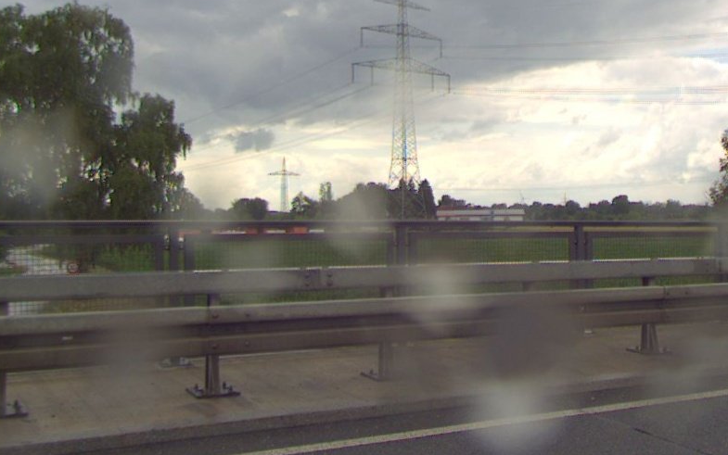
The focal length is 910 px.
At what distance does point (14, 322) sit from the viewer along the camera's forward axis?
5.64 m

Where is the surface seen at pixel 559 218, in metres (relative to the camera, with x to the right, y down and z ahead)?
(1.95, -0.09, 8.94)

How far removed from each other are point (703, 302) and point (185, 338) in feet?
15.2

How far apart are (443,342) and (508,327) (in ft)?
3.71

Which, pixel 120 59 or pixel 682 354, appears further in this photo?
pixel 120 59

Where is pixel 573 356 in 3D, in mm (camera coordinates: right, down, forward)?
(1783, 1046, 7647)

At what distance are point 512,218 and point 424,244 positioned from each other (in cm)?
97

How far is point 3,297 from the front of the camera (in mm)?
5900

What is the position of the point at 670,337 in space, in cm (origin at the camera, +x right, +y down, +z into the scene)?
(293, 101, 850)

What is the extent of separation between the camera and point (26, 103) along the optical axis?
152 feet

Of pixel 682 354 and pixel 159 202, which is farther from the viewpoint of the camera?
pixel 159 202

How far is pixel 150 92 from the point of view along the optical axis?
48.4m

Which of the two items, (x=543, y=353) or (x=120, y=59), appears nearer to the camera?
(x=543, y=353)

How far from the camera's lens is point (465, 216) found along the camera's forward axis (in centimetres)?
844

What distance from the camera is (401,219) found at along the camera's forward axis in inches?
323

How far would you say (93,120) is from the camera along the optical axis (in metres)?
47.5

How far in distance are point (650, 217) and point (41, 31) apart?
4190 cm

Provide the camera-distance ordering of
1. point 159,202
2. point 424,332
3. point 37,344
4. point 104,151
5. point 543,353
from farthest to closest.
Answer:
1. point 159,202
2. point 104,151
3. point 543,353
4. point 424,332
5. point 37,344

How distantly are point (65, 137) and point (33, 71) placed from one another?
375cm

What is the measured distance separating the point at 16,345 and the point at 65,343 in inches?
10.8

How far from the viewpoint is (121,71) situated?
173 feet

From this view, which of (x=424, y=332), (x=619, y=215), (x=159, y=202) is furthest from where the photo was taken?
(x=159, y=202)

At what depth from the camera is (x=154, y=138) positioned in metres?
46.7
